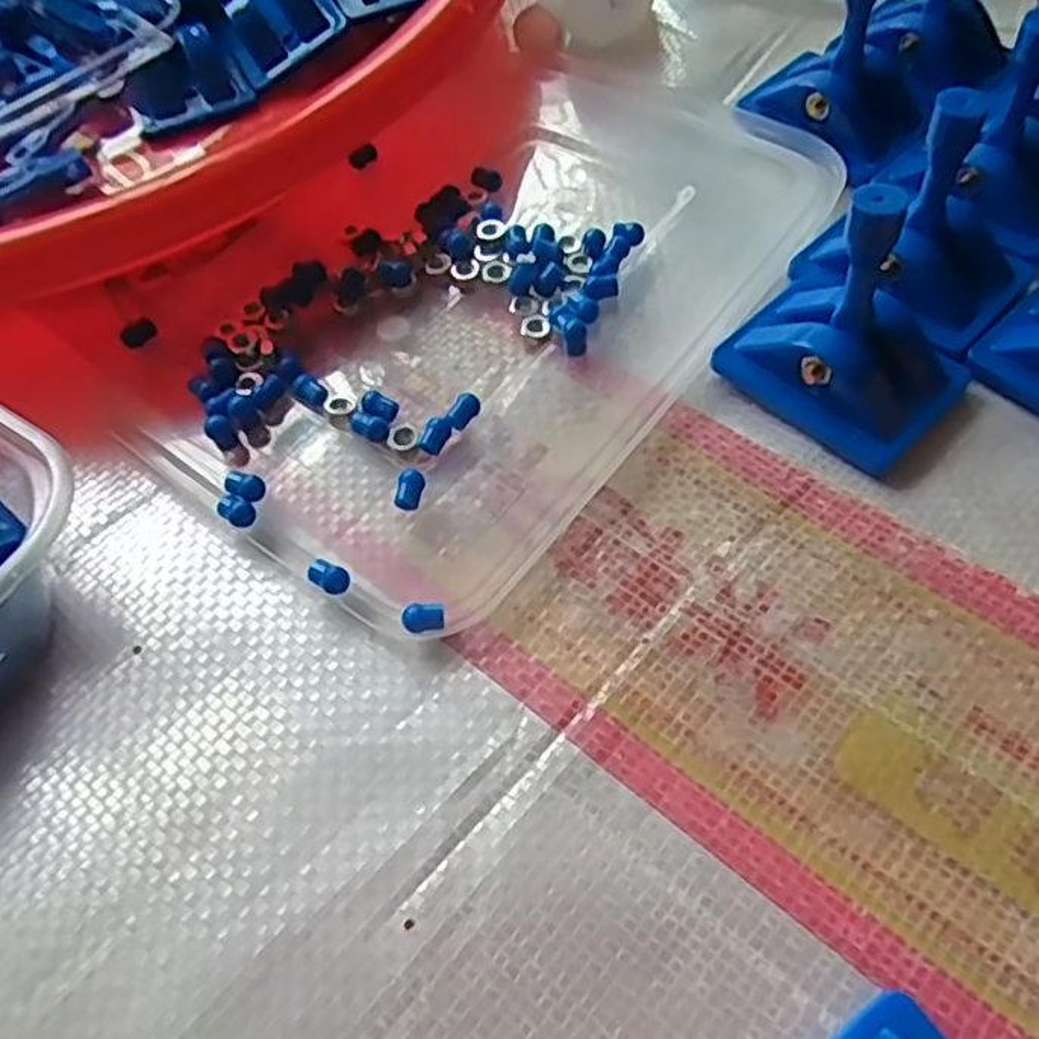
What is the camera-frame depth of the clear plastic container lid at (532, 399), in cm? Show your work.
Opposite edges: (716, 103), (301, 574)
Actual size across the line of sight: about 14.8 cm
Size in the image = sqrt((716 - 301)^2 + (574 - 103)^2) = 628 px
Focal length: about 860 px
Distance = focal length * actual size / size in the image = 860 * 14.8 / 628 = 20.3 cm
